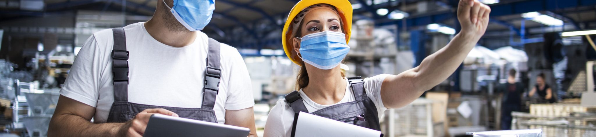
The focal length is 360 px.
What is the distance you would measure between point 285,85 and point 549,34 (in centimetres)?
486

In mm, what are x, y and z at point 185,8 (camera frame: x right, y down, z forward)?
(-438, -233, 1407)

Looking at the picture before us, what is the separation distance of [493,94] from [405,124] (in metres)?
2.41

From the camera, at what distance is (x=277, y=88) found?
8062mm

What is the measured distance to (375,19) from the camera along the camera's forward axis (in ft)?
33.1

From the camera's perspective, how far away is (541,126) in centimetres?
312

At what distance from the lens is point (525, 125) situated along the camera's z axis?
11.5ft

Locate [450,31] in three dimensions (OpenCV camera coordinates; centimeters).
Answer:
(340, -83, 809)

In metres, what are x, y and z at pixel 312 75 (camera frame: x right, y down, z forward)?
(0.06, 0.03, 1.63)

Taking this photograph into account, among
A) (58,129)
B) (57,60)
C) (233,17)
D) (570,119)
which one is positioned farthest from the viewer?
(233,17)

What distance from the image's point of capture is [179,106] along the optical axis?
4.69ft

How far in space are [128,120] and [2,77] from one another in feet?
10.9

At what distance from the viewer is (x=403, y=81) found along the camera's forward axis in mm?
1412

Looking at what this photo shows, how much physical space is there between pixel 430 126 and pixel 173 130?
16.4ft

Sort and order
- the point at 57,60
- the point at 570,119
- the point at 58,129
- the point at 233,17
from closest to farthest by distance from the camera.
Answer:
the point at 58,129, the point at 570,119, the point at 57,60, the point at 233,17

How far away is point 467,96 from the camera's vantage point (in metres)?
7.44

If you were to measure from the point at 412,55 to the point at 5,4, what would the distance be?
6.63 metres

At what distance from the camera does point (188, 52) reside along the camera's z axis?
60.2 inches

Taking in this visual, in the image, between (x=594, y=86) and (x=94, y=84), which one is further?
(x=594, y=86)

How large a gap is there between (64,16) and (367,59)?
486 cm

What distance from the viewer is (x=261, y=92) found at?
8359 millimetres

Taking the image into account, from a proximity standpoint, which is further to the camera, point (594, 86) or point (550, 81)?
point (550, 81)
